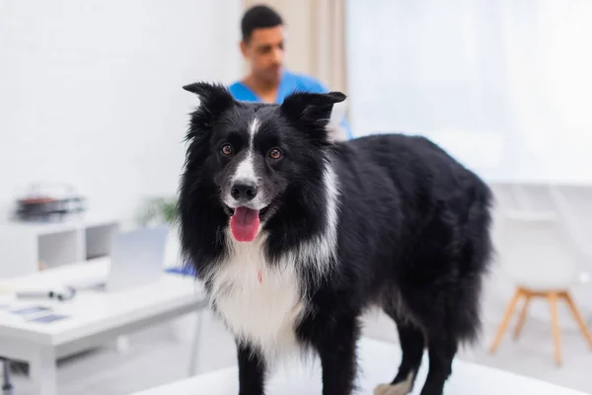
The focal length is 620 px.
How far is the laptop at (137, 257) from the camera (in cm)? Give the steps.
Edges: (137, 228), (137, 285)
Actual span ~ 24.6 cm
Apparent span = 285 - 228 = 57 px
Distance = focal length * actual span / apparent span = 620 * 24.6 / 57 = 267.6 cm
